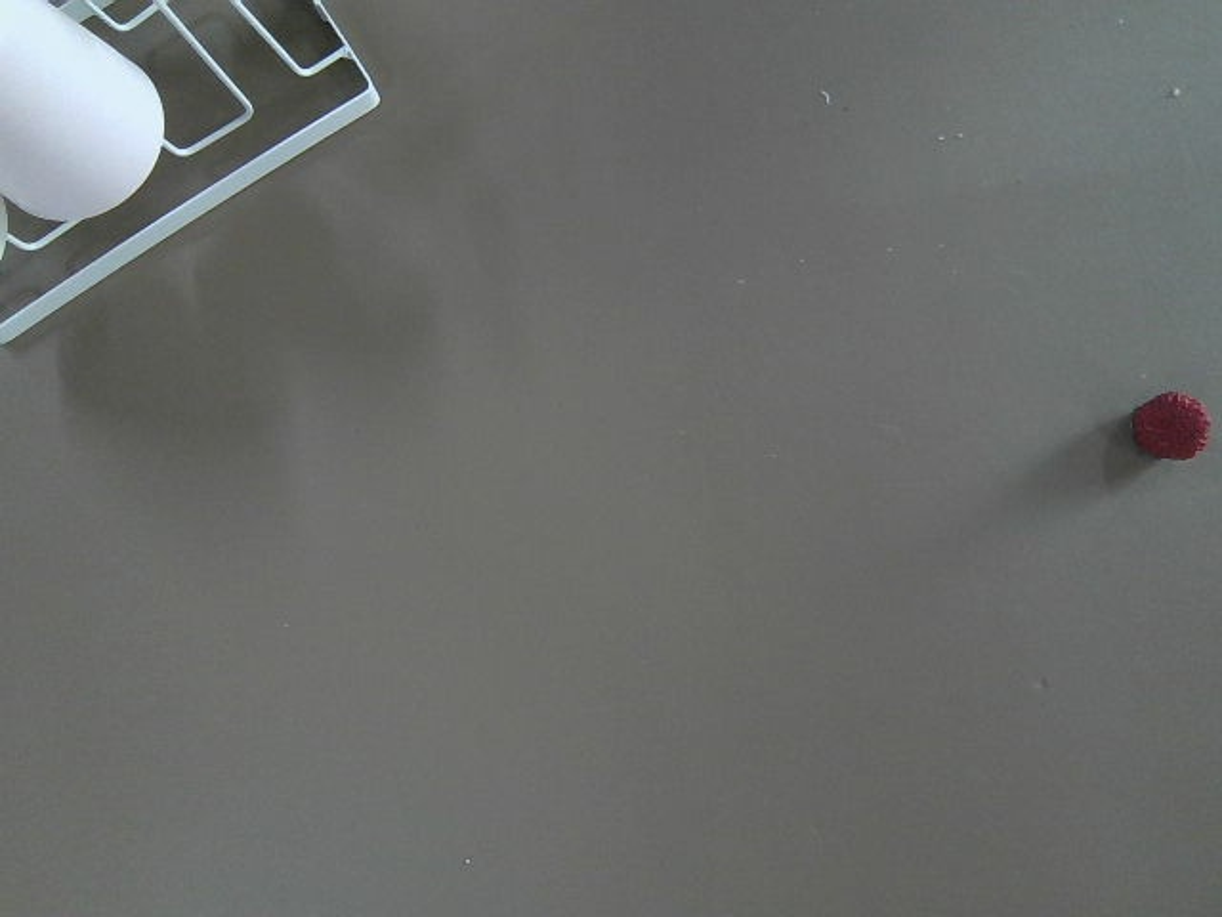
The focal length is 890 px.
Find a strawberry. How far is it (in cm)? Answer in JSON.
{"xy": [1171, 426], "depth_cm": 40.3}
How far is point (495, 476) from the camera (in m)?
0.43
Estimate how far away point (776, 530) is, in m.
0.42
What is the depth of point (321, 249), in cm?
44.2
